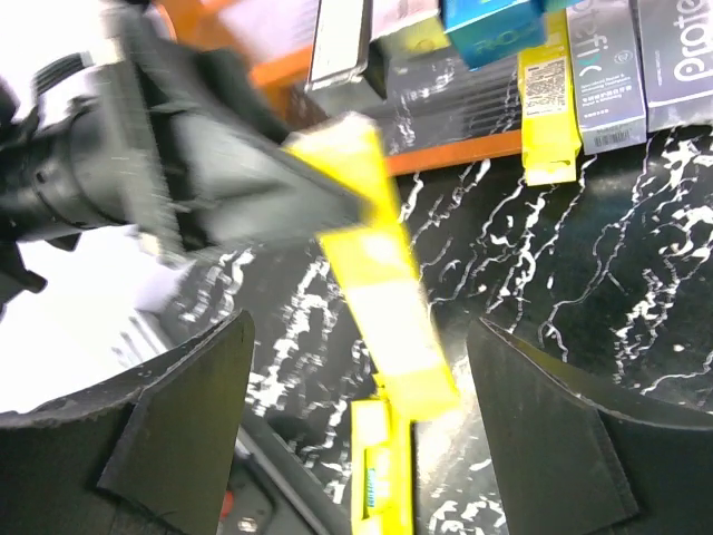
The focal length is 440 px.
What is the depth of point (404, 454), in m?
0.391
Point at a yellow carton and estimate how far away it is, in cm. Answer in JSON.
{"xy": [550, 136], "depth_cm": 34.8}
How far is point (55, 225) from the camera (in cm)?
21.3
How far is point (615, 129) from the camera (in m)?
0.326
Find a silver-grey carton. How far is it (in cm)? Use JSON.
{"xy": [609, 100], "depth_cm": 32.5}
